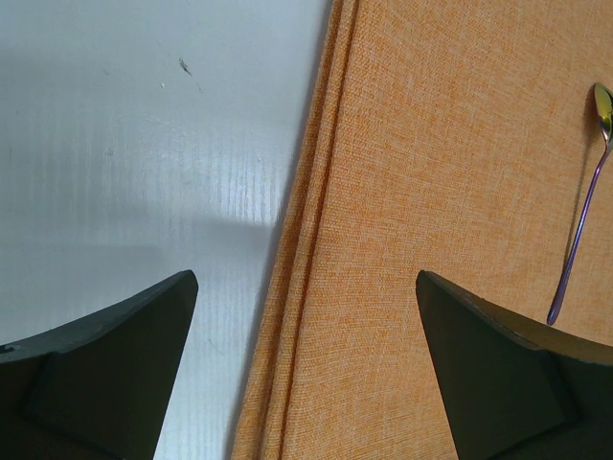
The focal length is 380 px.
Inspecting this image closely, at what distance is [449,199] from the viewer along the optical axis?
0.245m

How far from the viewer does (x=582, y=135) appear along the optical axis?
0.306 metres

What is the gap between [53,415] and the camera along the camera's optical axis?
0.224 ft

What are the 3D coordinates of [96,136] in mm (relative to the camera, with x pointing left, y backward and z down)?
(88, -154, -41)

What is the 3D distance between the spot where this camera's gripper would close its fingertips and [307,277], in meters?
0.048

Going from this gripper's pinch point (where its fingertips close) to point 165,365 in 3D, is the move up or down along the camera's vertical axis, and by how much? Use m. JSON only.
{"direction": "down", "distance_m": 0.024}

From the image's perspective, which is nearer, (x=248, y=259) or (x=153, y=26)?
(x=153, y=26)

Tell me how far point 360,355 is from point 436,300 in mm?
110

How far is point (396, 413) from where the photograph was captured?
0.251 meters

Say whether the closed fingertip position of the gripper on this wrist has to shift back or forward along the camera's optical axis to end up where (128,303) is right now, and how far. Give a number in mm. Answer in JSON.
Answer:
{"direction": "back", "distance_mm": 41}

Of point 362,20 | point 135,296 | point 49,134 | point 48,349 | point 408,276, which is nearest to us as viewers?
point 48,349

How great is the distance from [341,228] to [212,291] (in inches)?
2.94

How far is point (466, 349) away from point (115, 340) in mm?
91

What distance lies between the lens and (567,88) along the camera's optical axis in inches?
11.27

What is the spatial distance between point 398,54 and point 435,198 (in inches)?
3.50

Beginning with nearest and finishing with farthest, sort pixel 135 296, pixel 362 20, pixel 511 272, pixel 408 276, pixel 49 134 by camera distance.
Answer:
1. pixel 135 296
2. pixel 49 134
3. pixel 362 20
4. pixel 408 276
5. pixel 511 272

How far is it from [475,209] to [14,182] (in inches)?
10.09

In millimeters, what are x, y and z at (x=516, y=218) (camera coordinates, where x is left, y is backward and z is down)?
(-158, -282, -13)

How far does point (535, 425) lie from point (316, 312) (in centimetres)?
13.6

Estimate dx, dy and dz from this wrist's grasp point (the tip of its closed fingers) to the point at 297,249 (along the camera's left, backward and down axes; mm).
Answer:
(4, -44, -10)

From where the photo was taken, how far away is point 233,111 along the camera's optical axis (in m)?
0.178

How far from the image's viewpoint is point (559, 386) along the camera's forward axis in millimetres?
64

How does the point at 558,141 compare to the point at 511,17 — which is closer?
the point at 511,17

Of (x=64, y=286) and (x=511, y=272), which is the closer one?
(x=64, y=286)

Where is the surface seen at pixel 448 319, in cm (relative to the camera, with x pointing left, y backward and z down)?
(-4.4, -11.7, 2.6)

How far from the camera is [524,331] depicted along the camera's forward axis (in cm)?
8.6

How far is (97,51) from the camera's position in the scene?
149 mm
